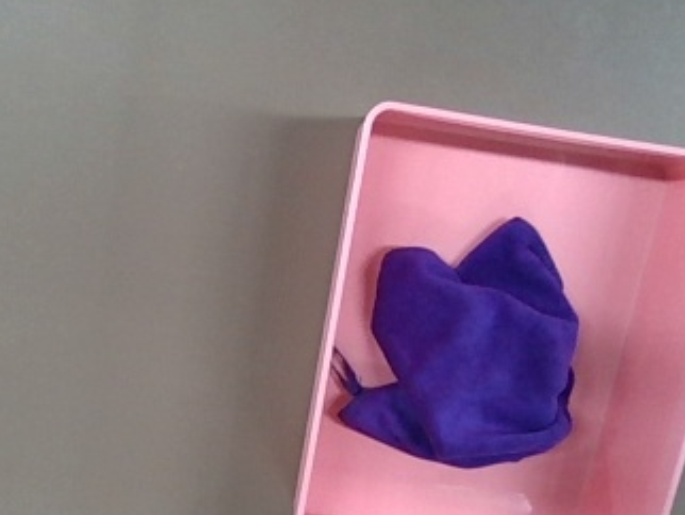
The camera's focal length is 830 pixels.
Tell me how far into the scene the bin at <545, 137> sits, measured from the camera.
Approximately 523 mm.
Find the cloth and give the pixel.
<469, 350>
